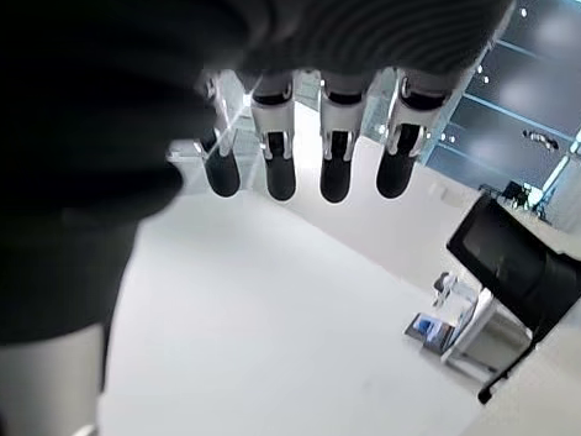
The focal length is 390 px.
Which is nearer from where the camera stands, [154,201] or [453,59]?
[154,201]

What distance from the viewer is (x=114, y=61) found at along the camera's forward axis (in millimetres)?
52

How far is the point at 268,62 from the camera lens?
8.7 cm

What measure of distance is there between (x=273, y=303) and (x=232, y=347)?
1.064 ft

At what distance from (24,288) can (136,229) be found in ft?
0.055

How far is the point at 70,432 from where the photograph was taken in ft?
0.210

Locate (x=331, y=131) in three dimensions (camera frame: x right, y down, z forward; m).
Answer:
(0.018, -0.038, 0.181)

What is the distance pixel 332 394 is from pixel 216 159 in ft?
4.152

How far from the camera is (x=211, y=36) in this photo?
0.187 feet

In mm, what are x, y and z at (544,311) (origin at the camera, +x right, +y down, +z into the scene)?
(591, 217, 867)

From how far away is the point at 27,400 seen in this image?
59 mm

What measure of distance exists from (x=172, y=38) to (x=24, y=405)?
58 mm

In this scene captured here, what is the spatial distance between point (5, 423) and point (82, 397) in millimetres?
11

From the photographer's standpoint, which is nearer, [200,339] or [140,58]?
[140,58]

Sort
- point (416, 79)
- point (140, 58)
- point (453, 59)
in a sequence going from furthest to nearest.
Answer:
point (416, 79) → point (453, 59) → point (140, 58)

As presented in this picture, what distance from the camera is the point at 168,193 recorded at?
0.062 m

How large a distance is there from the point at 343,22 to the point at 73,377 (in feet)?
0.253

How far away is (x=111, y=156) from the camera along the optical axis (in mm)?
54

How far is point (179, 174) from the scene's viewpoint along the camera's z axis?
0.214 ft

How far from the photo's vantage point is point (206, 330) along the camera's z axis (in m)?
1.402

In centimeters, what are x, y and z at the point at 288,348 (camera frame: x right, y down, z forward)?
(-1.0, 49.5, 141.8)

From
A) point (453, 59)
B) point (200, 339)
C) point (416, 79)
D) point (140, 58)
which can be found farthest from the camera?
point (200, 339)
